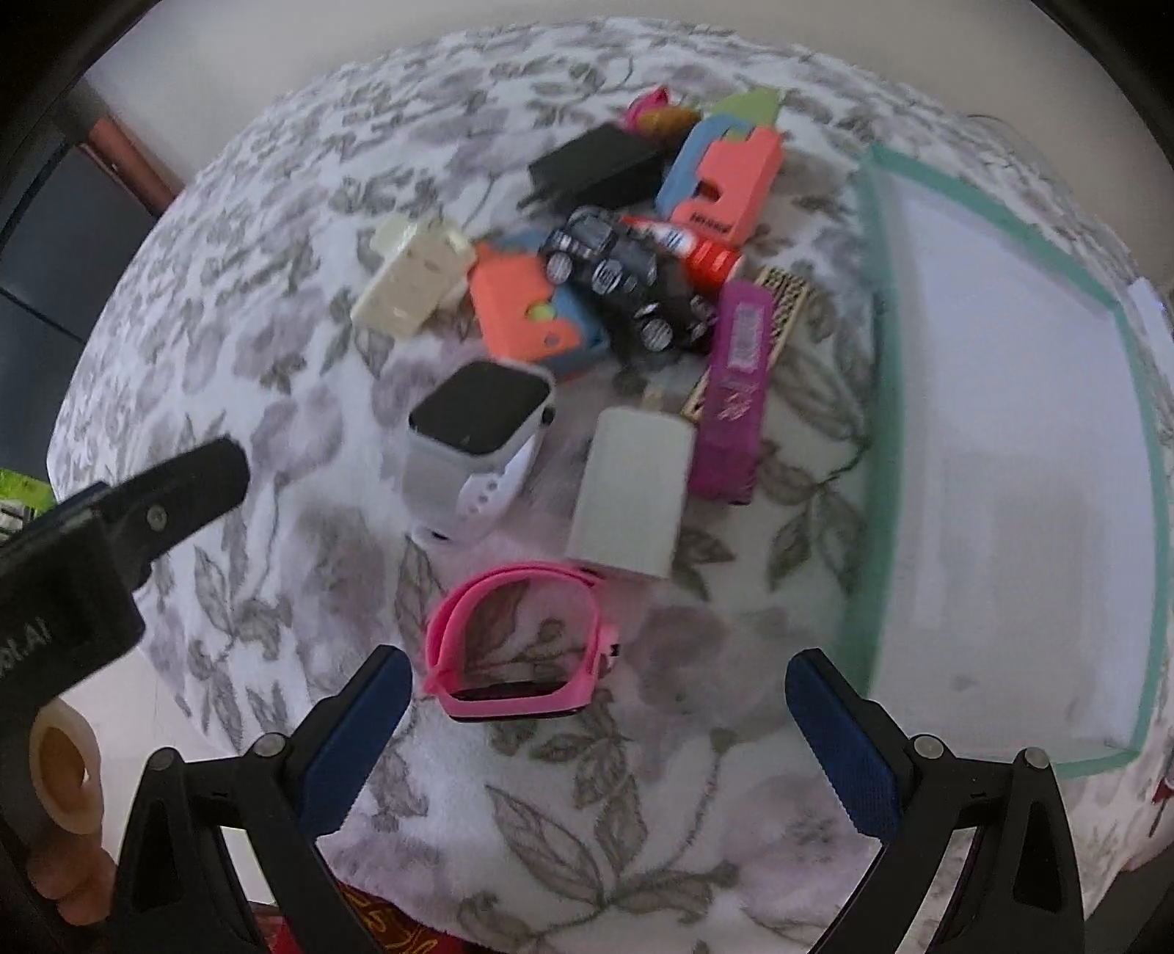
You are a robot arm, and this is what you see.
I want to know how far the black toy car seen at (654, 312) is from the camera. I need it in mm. 138 millimeters
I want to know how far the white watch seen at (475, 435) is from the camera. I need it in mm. 111 millimeters
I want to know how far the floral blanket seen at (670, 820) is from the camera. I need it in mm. 129 millimeters
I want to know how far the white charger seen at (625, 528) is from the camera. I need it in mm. 112 millimeters
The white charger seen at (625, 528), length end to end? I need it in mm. 43 millimeters
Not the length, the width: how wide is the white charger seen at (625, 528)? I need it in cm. 2.7 centimeters
